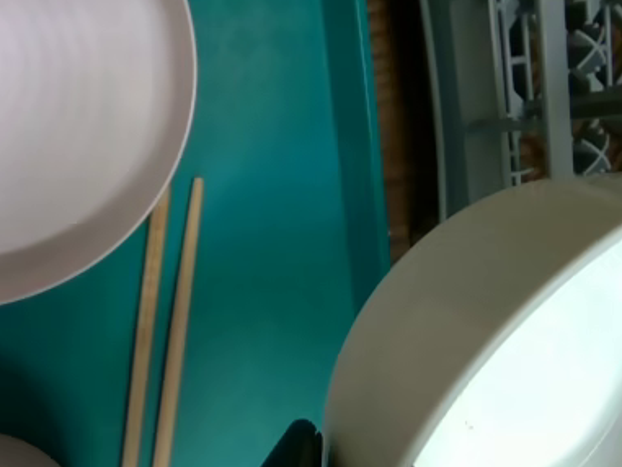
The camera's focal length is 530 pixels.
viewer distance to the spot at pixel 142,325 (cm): 23.9
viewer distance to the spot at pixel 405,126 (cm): 26.2
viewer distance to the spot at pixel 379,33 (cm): 25.2
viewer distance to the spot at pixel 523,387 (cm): 11.8
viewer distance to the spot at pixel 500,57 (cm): 19.9
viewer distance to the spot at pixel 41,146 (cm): 21.8
